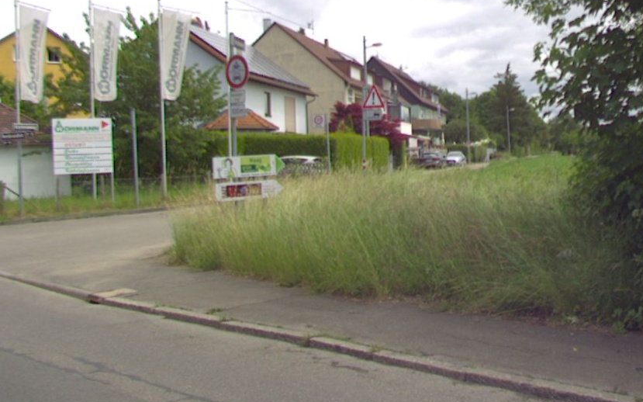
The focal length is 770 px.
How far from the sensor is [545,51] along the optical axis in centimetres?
659

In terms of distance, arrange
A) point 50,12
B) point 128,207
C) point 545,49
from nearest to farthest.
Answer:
1. point 545,49
2. point 128,207
3. point 50,12

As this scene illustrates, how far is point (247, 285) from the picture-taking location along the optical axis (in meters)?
10.2

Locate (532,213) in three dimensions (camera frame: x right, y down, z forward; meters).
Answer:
(2.72, 0.16, 9.71)

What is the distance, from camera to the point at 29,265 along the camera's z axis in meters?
14.6

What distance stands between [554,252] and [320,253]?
2.84 m

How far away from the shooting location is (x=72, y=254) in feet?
53.1

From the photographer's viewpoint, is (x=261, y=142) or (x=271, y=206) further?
(x=261, y=142)

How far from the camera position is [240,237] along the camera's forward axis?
11.3 metres

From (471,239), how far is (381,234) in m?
1.44

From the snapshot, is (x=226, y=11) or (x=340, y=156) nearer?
(x=226, y=11)

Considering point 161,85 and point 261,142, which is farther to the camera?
point 261,142

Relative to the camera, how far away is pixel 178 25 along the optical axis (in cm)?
2919

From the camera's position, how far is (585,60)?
641cm

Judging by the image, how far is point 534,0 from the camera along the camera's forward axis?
8269mm

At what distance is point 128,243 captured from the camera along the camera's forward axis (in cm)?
1753

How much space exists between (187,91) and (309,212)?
22.9 m

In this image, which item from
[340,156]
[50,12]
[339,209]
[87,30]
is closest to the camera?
[339,209]

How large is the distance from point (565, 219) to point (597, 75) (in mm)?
4248

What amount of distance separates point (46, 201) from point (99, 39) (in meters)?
5.97

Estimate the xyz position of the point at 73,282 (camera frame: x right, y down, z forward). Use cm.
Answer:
(-349, 112, 1179)

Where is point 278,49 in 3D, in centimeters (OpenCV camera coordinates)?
(-313, -1127, 5969)

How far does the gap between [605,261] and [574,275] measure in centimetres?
33
